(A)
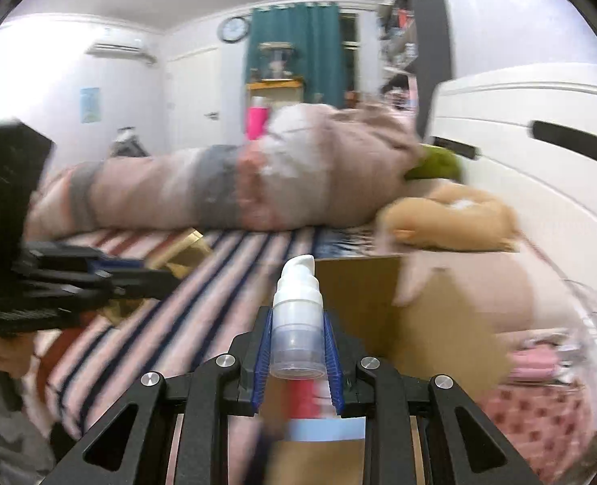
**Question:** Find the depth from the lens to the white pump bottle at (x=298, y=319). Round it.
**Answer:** 11 centimetres from the camera.

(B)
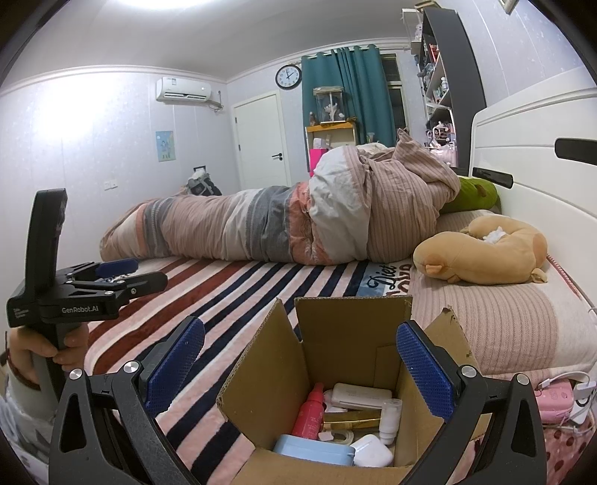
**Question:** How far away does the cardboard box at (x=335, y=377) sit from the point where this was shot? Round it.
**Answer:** Roughly 29 centimetres from the viewpoint.

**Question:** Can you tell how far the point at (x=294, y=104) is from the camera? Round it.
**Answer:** Its depth is about 276 centimetres.

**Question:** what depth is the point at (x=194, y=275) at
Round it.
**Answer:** I'd say 75 centimetres.

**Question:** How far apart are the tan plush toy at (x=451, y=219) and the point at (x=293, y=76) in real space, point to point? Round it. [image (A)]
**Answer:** Around 268 centimetres.

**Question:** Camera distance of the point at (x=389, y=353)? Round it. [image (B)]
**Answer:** The camera is 24 centimetres from the point at (x=389, y=353).

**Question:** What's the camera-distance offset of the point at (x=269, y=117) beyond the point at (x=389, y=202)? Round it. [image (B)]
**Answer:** Roughly 243 centimetres farther from the camera.

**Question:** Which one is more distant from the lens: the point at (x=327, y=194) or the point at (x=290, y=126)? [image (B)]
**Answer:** It's the point at (x=290, y=126).

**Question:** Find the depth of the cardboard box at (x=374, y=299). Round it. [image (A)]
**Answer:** I'd estimate 26 centimetres.

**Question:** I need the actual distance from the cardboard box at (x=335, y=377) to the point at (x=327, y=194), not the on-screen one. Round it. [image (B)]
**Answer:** I'd say 46 centimetres.

